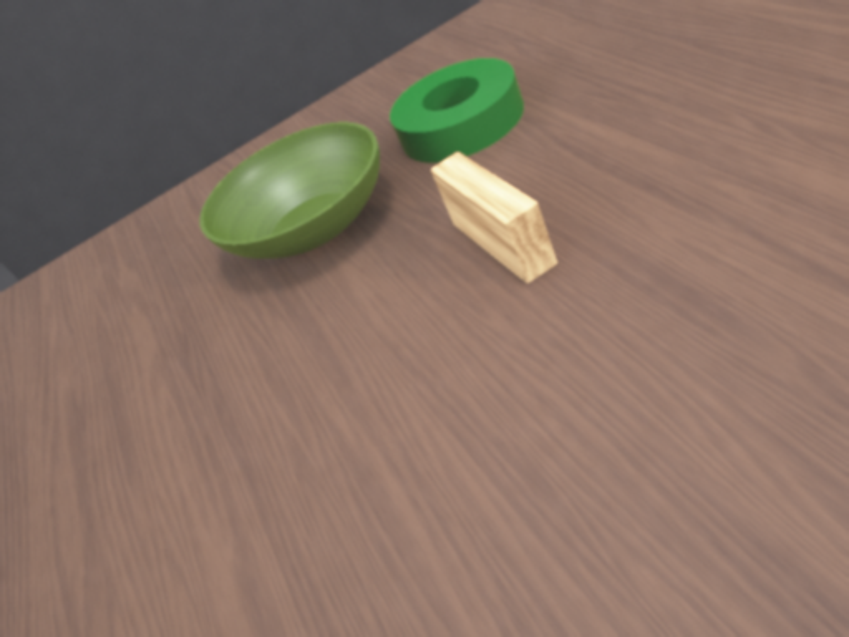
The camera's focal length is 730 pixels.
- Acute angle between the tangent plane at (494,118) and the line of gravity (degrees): 0
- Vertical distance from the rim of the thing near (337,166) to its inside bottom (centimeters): 2.7
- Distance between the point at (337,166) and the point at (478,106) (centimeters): 8.1
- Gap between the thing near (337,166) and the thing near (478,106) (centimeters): 1.7
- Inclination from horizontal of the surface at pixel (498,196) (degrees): 0
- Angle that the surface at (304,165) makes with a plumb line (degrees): 42
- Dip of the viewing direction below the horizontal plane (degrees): 39
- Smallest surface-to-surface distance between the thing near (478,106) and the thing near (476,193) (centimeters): 4.9
